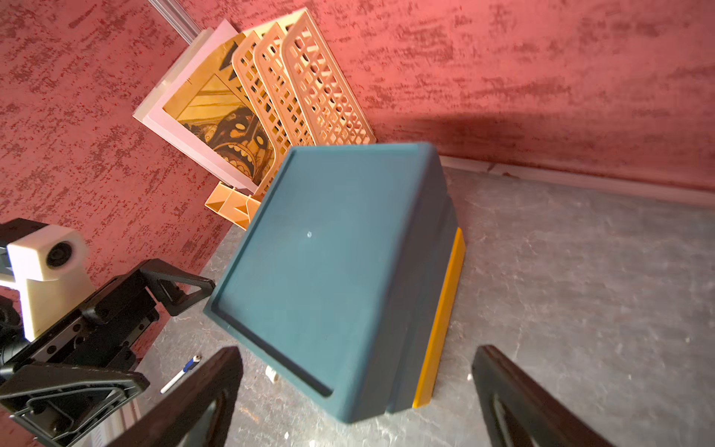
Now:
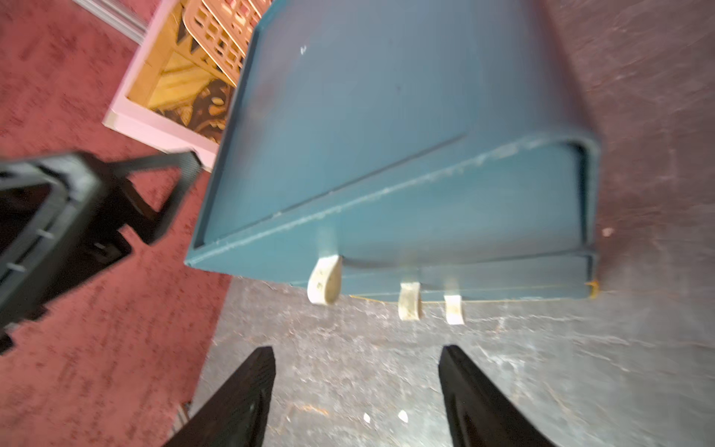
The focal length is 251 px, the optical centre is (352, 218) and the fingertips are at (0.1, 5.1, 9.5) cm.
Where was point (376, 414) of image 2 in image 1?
[294, 435]
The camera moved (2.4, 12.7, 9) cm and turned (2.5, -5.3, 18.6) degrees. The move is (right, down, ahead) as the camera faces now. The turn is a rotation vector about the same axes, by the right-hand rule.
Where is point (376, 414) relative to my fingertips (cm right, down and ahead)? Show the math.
Match in image 1: (294, 435)
Lens distortion: small, but non-square pixels can throw off triangulation
Estimated depth: about 27.8 cm
Right of the camera: about 2.6 cm
Down from the camera: about 20.2 cm
Offset = (right, down, depth) - fingertips = (2.6, 20.2, 27.8) - (0.1, 5.1, 9.5) = (2.5, 15.1, 18.3) cm
Between the fingers? no
